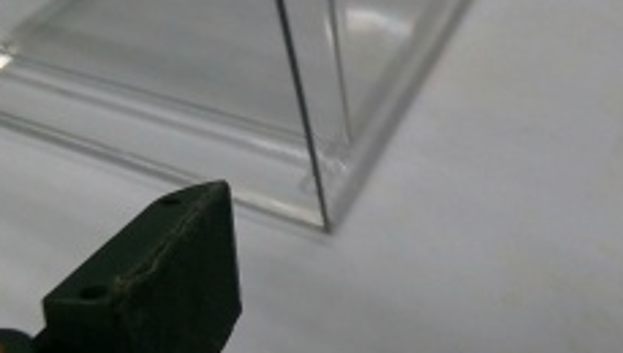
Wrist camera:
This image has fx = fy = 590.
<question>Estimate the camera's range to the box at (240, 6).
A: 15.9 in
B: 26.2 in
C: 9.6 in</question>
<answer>C</answer>
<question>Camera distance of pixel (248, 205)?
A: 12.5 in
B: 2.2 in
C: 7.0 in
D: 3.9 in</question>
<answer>C</answer>
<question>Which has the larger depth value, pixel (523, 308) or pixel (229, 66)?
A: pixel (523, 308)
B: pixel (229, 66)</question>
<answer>B</answer>
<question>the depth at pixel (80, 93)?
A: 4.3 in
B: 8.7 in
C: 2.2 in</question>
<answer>B</answer>
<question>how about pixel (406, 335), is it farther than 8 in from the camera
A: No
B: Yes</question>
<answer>A</answer>
